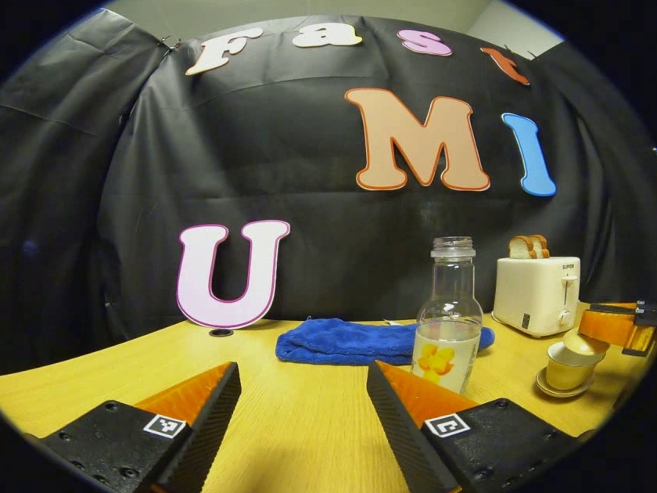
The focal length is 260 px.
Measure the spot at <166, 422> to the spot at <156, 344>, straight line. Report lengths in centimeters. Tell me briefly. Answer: Measured in 3D, the distance from the spot at <166, 422> to the spot at <156, 344> is 39.4 cm.
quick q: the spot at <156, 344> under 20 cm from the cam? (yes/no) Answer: No.
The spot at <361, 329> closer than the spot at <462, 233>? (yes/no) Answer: Yes.
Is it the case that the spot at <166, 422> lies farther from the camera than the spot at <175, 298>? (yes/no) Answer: No.
